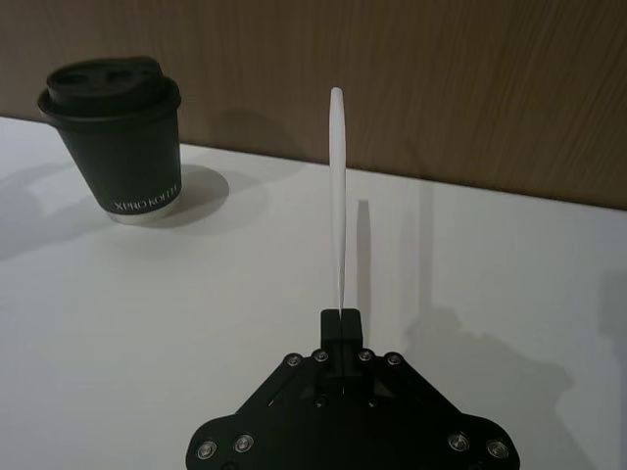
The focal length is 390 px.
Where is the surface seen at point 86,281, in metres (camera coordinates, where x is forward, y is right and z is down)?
(0.244, -0.146, 0.030)

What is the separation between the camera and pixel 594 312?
239 mm

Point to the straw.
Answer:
[338,196]

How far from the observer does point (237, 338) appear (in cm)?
21.9

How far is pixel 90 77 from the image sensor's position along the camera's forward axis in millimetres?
246

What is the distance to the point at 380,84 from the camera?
336 mm

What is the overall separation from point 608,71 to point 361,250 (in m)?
0.239

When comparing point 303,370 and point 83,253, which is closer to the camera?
point 303,370

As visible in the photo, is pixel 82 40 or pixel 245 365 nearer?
pixel 245 365

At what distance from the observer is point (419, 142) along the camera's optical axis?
366 millimetres

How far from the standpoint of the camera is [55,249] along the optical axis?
0.864 ft

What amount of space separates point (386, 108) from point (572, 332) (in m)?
0.230

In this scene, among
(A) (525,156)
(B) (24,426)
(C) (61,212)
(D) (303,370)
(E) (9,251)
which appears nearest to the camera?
(D) (303,370)

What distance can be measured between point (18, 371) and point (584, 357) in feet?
1.019

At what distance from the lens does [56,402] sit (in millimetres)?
190

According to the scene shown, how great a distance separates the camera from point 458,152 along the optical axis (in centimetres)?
36.5

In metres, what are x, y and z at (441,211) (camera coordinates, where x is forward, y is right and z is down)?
(0.305, 0.100, -0.019)

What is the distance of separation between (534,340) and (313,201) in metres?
0.178
